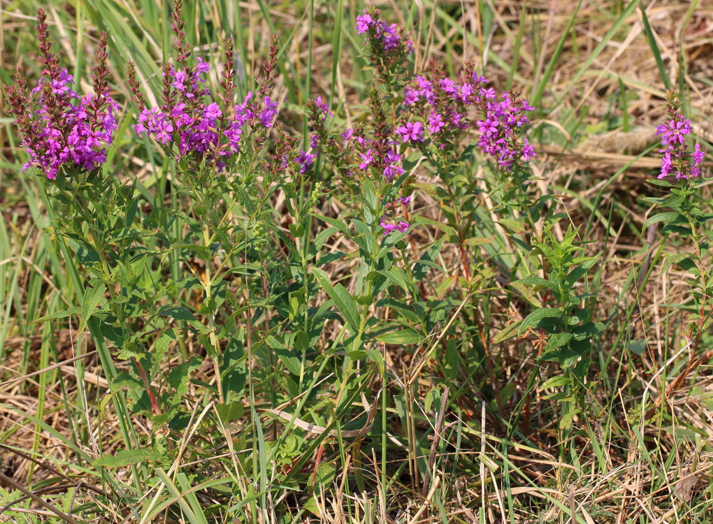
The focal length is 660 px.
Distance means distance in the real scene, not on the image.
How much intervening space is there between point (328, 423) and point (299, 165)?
937 millimetres

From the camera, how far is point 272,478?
230 centimetres

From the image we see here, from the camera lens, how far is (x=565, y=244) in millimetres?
2354

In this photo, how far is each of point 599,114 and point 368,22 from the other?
2.77 metres

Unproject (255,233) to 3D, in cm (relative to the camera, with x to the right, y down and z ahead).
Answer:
(-35, -10, 231)

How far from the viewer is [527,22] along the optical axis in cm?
544

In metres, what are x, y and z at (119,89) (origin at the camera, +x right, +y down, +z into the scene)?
(-1.46, -1.06, 4.07)

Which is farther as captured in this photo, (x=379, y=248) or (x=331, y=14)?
(x=331, y=14)

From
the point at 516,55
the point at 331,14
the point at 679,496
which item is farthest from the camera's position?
the point at 331,14

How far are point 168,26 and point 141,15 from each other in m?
1.18

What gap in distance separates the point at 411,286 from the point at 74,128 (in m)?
1.27

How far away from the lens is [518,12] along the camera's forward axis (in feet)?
17.8

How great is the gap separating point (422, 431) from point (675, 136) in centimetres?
160

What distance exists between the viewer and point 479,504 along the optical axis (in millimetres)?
2615

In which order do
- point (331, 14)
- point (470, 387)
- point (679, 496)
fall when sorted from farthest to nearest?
point (331, 14) > point (470, 387) > point (679, 496)

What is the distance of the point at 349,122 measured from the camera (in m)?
4.00

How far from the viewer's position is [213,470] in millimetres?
2654

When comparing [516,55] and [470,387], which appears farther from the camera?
[516,55]

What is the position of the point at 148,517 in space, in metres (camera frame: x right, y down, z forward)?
(-0.70, 0.86, 2.23)

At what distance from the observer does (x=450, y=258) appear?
376cm

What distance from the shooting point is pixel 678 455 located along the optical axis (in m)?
2.55

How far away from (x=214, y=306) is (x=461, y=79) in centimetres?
136
